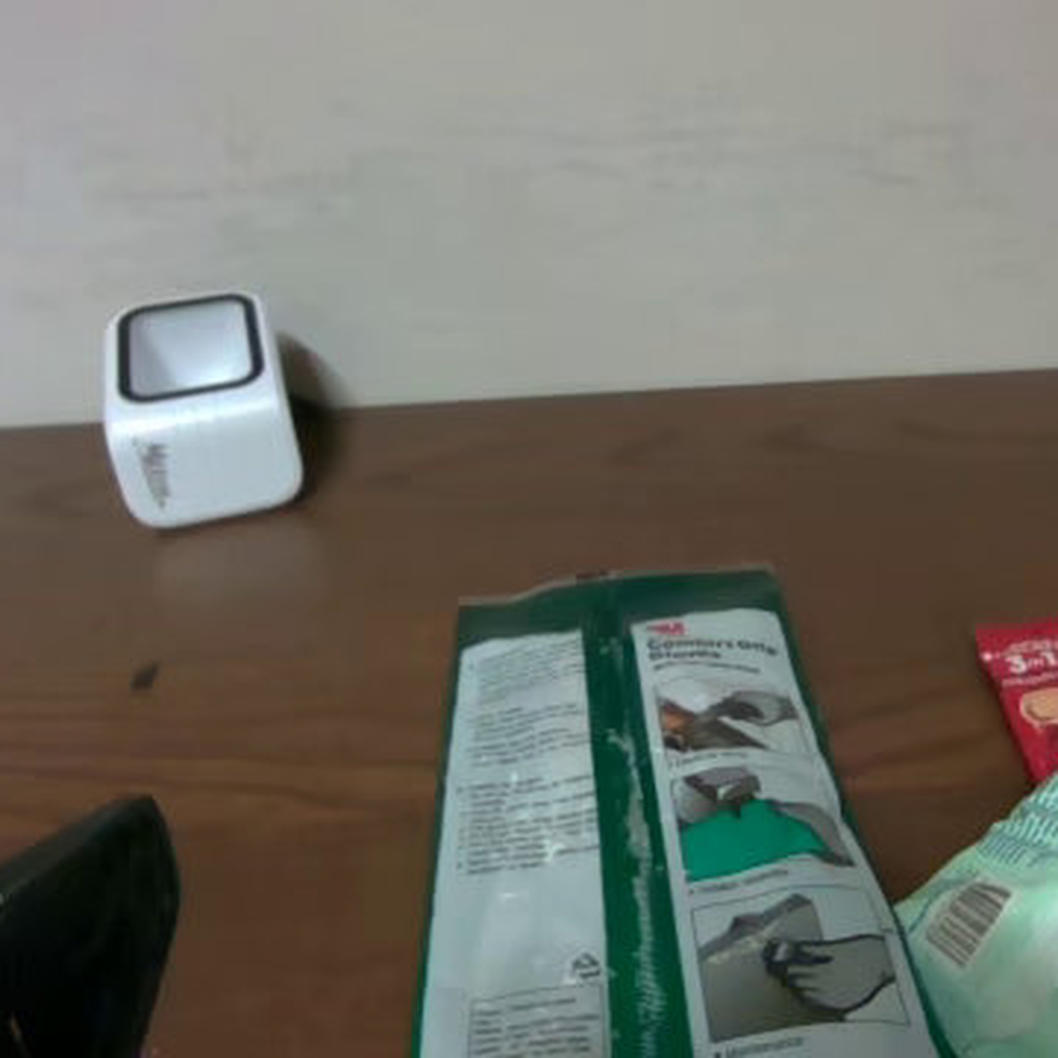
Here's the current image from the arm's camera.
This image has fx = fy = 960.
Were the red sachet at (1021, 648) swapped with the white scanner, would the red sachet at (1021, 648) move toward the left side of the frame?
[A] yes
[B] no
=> A
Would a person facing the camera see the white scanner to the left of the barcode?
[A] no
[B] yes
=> A
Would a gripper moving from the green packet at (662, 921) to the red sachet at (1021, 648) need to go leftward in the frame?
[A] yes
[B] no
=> B
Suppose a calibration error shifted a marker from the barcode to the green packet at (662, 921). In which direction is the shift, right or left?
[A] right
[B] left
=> B
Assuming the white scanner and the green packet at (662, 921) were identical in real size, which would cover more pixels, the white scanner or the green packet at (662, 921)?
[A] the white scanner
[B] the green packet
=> B
